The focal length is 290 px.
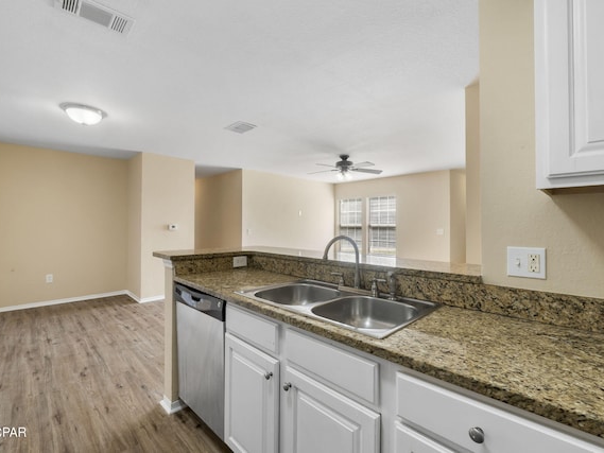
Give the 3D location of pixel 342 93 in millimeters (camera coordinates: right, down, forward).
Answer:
(369, -1231, 2749)

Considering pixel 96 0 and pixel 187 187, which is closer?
pixel 96 0

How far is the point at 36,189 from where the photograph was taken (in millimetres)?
4340

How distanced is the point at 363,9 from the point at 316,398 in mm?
1993

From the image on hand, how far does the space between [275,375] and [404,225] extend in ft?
22.1

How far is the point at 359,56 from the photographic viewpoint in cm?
214

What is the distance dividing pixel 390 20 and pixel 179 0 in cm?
121

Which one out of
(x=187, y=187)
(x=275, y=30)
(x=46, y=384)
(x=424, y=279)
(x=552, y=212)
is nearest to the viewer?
(x=552, y=212)

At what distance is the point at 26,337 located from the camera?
317cm

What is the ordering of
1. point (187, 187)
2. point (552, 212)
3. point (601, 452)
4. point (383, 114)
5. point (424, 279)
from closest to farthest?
1. point (601, 452)
2. point (552, 212)
3. point (424, 279)
4. point (383, 114)
5. point (187, 187)

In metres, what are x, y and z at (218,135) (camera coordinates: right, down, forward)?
(-1.14, -1.23, 3.93)

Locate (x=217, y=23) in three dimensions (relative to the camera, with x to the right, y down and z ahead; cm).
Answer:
(-52, -123, 177)

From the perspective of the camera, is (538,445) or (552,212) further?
(552,212)

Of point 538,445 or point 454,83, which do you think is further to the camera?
point 454,83

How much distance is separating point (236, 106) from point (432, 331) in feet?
9.00

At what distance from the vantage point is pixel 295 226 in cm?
757

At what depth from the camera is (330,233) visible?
8.52 m

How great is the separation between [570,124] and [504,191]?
41 centimetres

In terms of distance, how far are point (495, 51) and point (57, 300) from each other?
6.02 m

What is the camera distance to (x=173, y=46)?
1.95 metres

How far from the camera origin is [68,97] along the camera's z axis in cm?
263

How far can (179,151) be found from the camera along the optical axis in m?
4.71

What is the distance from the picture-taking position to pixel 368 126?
3.71m
